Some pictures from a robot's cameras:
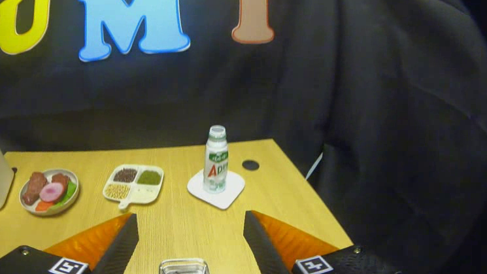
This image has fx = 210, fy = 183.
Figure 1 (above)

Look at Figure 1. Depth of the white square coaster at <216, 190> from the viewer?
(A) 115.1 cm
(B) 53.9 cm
(B)
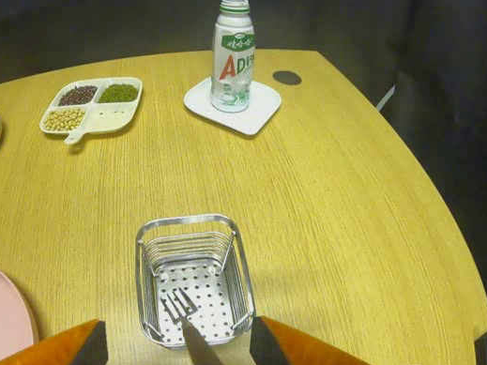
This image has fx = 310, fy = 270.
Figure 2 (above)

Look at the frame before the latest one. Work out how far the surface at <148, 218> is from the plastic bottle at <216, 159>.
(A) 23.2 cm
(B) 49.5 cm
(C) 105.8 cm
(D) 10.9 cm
(A)
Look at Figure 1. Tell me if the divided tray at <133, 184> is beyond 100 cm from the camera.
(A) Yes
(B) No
(B)
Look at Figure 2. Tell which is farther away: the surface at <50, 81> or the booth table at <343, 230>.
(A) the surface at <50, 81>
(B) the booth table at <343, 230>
(A)
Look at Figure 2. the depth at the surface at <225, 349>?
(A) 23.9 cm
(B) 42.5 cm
(A)
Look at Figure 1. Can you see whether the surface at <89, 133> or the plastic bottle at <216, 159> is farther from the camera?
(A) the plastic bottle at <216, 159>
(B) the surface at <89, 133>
(B)
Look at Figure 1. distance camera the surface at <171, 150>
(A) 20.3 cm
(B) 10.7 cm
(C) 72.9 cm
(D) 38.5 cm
(C)
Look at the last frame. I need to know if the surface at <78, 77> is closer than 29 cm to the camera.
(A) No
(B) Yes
(A)
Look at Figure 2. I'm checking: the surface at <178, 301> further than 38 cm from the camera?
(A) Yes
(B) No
(B)
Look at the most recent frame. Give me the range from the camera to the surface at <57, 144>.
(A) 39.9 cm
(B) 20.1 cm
(A)
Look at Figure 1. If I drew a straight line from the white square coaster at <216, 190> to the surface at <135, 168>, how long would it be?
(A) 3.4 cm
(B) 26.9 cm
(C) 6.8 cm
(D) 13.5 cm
(B)
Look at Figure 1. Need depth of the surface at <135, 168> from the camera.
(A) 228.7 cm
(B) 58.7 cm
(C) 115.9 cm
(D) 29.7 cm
(B)
